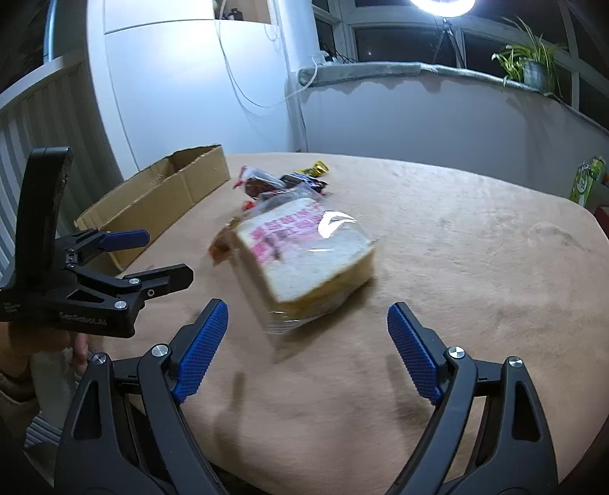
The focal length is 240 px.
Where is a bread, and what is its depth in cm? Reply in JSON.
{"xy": [309, 255], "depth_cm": 15.7}
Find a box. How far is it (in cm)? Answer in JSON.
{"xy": [151, 200], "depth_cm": 24.8}
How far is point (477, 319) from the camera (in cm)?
12.6
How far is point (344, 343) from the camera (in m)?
0.14
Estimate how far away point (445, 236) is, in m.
0.20
